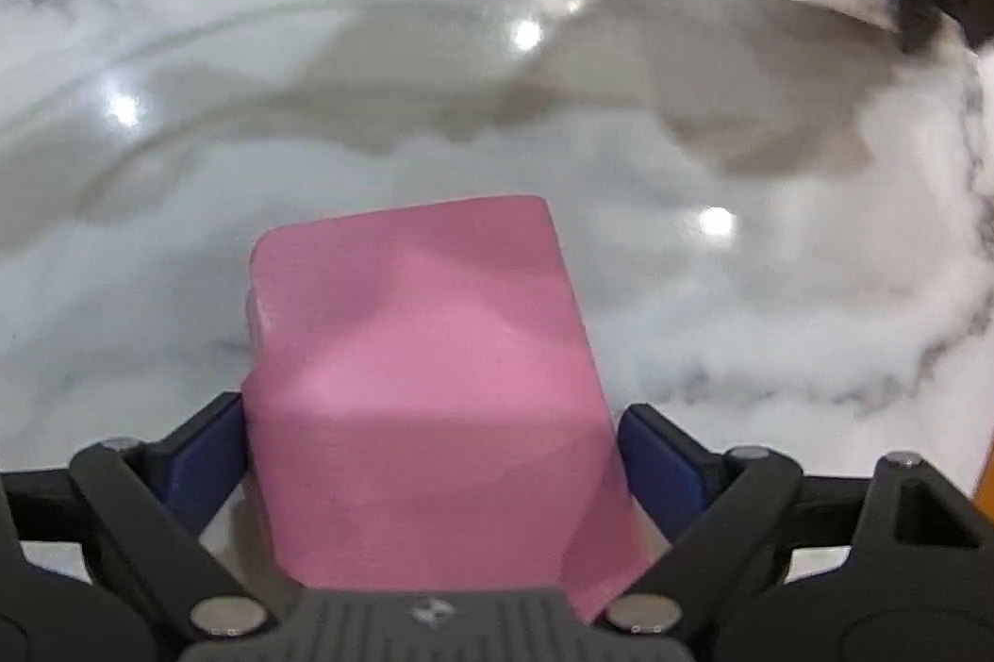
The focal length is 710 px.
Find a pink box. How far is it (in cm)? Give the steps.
Position in the image: (422, 372)
Edges: (249, 446), (604, 397)
Size in the image = sqrt((604 - 249)**2 + (446 - 397)**2) = 358 px
Real size ~ 6.6 cm
Depth = focal length * real size / size in the image = 710 * 6.6 / 358 = 13.1 cm
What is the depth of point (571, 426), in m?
0.124
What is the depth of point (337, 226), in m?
0.140
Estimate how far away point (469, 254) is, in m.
0.138
